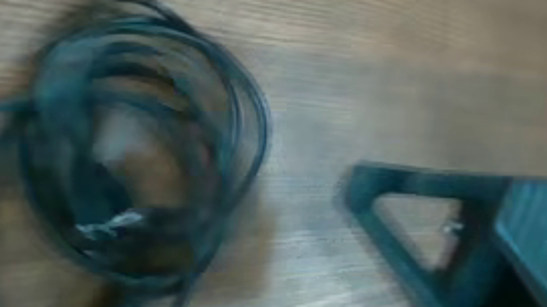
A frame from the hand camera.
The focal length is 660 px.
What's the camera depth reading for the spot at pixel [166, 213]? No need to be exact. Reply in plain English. The camera is separated from the spot at pixel [166, 213] by 0.25 meters.
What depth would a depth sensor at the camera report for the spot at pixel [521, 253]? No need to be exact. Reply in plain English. The photo places the spot at pixel [521, 253] at a depth of 0.17 meters.
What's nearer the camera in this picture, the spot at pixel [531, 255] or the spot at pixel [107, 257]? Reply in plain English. Comparing the spot at pixel [531, 255] and the spot at pixel [107, 257], the smaller distance from the camera belongs to the spot at pixel [531, 255].
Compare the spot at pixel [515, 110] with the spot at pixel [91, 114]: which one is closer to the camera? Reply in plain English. In this photo, of the spot at pixel [515, 110] and the spot at pixel [91, 114], the one closer to the camera is the spot at pixel [91, 114].
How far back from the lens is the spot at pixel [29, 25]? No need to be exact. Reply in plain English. Measured from the camera, the spot at pixel [29, 25] is 0.21 meters away.
